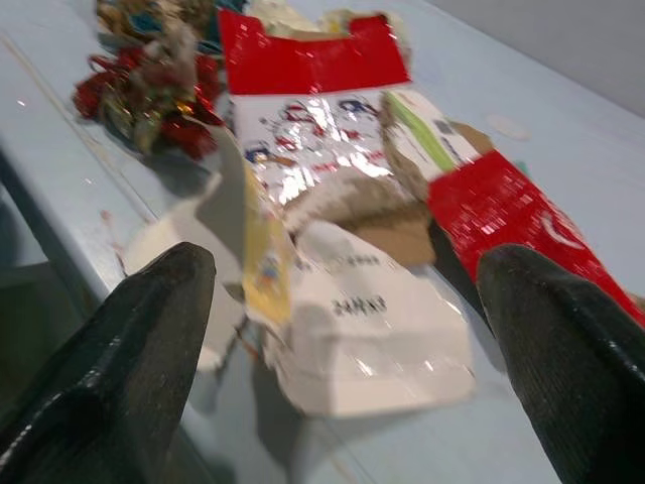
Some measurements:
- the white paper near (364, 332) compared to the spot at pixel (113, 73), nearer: white paper near (364, 332)
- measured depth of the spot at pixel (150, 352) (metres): 0.064
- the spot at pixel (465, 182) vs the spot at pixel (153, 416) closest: spot at pixel (153, 416)
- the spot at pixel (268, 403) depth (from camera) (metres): 0.137
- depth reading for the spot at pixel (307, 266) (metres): 0.158
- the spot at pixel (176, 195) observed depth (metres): 0.191
